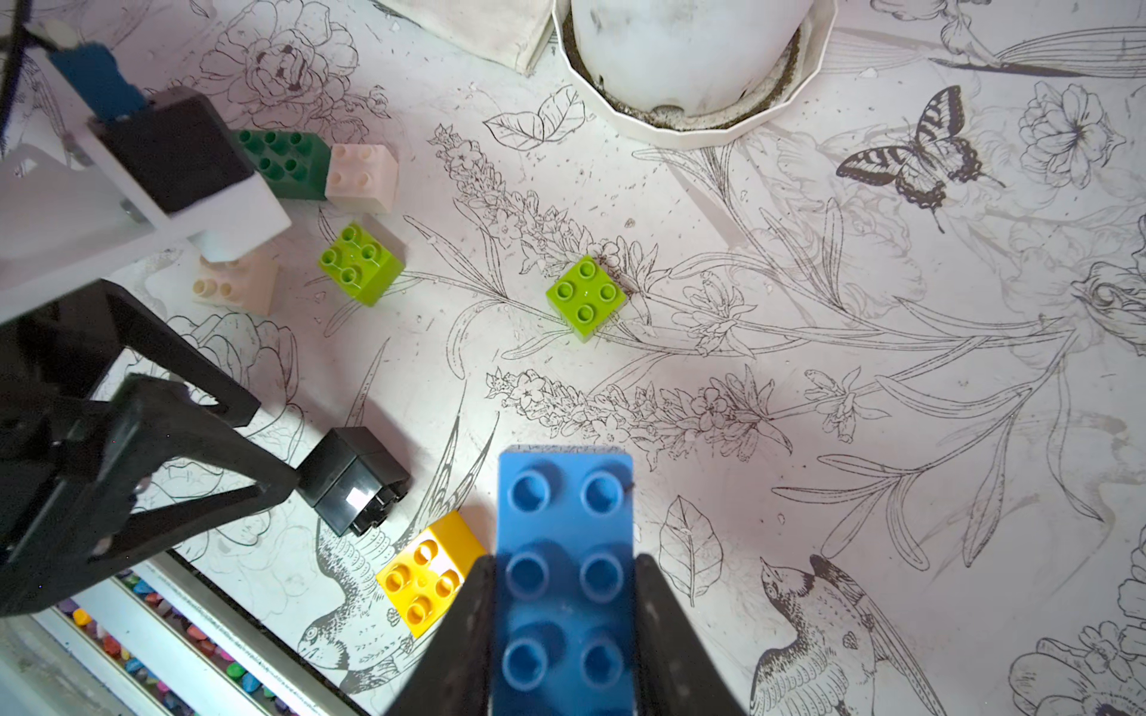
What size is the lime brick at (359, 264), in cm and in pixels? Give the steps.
Physical size ≈ 3.1 cm
Opposite edges: (340, 287), (378, 243)
Size in the image = sqrt((378 - 340)^2 + (287 - 243)^2) = 58 px
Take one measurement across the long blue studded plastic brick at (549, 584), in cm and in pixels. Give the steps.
Physical size ≈ 2.9 cm
Opposite edges: (497, 584), (632, 584)
Size in the image = 632 - 497 = 135 px
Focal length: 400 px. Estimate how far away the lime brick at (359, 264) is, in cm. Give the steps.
Distance = focal length * physical size / size in the image = 400 * 3.1 / 58 = 21.4 cm
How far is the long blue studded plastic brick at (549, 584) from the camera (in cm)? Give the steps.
Distance = focal length * physical size / size in the image = 400 * 2.9 / 135 = 8.6 cm
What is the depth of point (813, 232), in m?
0.235
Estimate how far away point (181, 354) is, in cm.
18.4
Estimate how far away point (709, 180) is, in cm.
24.3
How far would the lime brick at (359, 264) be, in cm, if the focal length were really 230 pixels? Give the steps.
Distance = focal length * physical size / size in the image = 230 * 3.1 / 58 = 12.3 cm
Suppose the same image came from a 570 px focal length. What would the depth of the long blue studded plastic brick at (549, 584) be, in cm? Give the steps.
Distance = focal length * physical size / size in the image = 570 * 2.9 / 135 = 12.2 cm
